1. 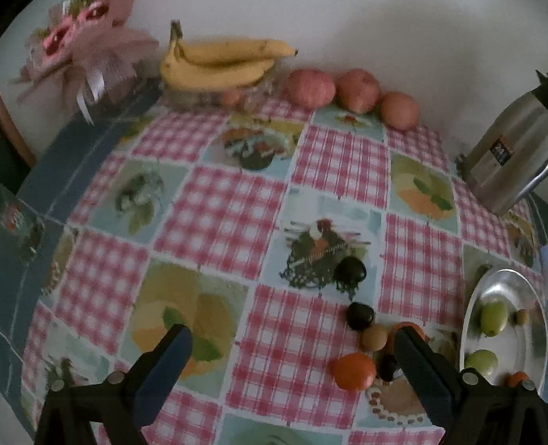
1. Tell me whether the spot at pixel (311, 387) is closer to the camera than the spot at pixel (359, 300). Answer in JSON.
{"value": true}
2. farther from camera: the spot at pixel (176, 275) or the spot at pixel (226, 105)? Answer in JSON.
{"value": "spot at pixel (226, 105)"}
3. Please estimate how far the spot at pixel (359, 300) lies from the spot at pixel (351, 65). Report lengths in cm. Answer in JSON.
{"value_cm": 38.4}
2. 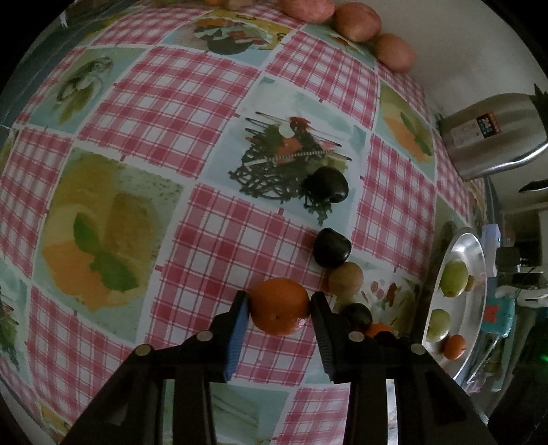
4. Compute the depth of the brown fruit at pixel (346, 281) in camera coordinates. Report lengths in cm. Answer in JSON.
{"value_cm": 13.4}
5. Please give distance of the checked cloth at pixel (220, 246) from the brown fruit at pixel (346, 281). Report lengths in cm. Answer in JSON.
{"value_cm": 8.6}
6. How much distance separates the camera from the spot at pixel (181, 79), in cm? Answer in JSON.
{"value_cm": 12.5}
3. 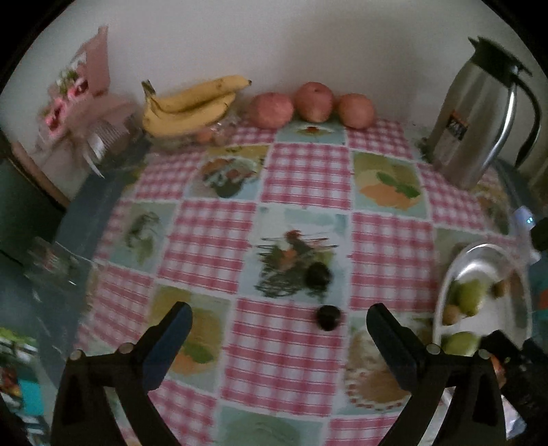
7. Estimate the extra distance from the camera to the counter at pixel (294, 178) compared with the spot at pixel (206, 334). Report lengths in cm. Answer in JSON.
{"value_cm": 7.3}
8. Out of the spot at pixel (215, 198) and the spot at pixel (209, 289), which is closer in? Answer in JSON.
{"value": "spot at pixel (209, 289)"}
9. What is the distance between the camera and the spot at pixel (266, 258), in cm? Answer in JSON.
{"value_cm": 24.4}
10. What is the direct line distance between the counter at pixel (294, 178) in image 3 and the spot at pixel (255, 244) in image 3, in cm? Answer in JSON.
{"value_cm": 10.9}
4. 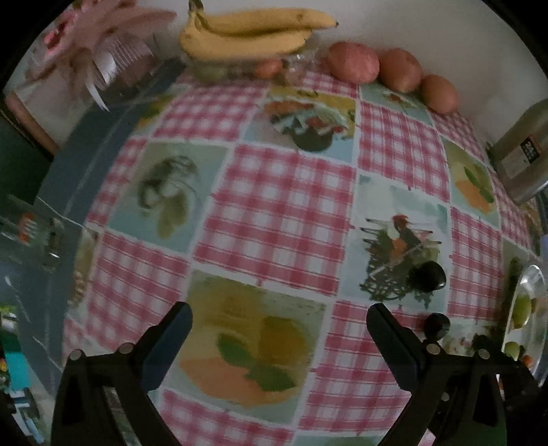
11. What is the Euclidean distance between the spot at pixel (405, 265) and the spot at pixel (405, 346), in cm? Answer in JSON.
{"value_cm": 11.9}
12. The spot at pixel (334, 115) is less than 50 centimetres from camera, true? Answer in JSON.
{"value": true}
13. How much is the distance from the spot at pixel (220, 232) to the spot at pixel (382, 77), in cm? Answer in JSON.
{"value_cm": 33.1}
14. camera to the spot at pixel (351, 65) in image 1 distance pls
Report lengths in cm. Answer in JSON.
{"value_cm": 34.7}
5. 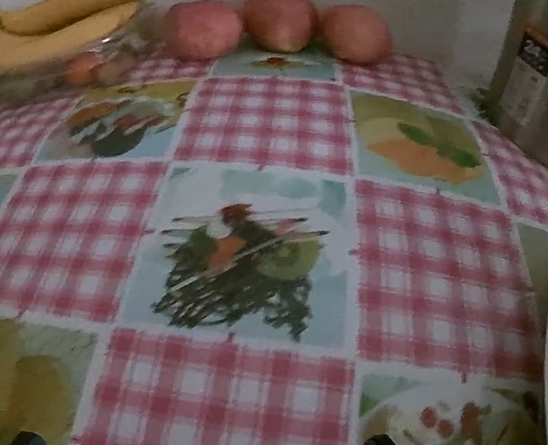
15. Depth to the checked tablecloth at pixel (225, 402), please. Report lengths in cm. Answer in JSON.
{"value_cm": 15.2}
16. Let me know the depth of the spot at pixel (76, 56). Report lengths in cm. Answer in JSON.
{"value_cm": 30.2}
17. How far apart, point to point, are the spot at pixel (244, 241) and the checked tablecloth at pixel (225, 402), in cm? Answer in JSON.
{"value_cm": 9.1}
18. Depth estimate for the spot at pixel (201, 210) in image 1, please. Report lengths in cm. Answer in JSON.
{"value_cm": 26.7}
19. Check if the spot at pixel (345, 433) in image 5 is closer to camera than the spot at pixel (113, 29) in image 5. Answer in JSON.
{"value": true}
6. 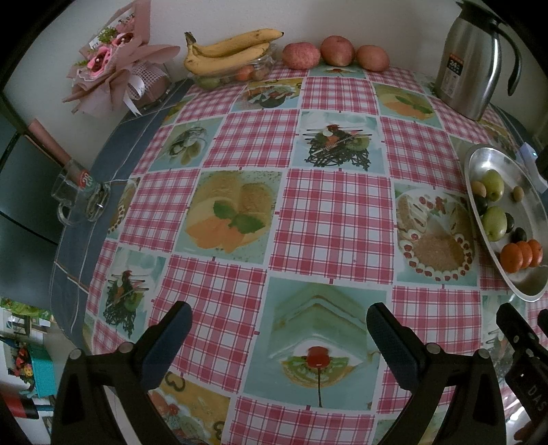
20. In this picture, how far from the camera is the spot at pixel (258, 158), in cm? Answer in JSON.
{"value_cm": 25.6}
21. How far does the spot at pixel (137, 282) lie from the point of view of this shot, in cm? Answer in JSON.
{"value_cm": 22.4}
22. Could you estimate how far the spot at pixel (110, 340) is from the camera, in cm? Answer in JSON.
{"value_cm": 19.9}
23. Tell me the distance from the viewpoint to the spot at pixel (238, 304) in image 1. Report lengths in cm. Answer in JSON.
{"value_cm": 21.7}
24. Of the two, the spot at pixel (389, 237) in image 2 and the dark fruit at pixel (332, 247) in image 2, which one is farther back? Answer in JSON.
{"value": "spot at pixel (389, 237) in image 2"}
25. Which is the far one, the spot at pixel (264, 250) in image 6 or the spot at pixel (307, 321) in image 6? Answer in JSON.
{"value": "spot at pixel (264, 250) in image 6"}
